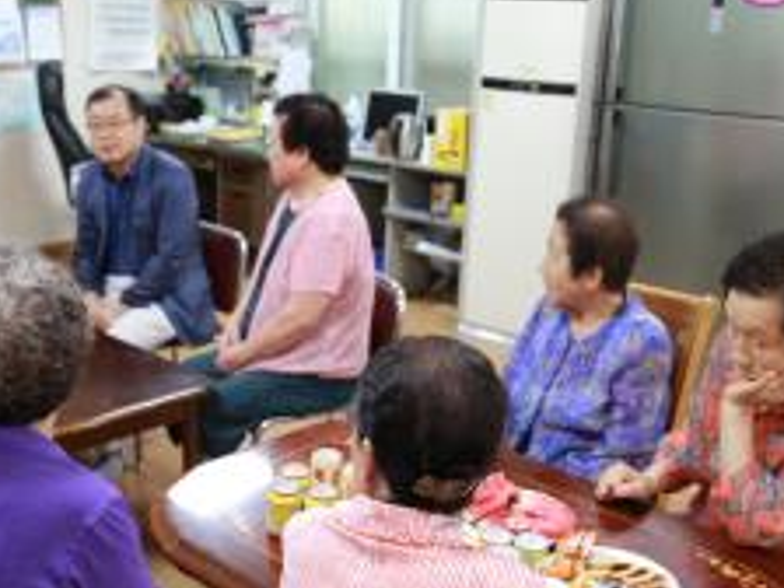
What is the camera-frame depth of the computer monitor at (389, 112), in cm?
543.8
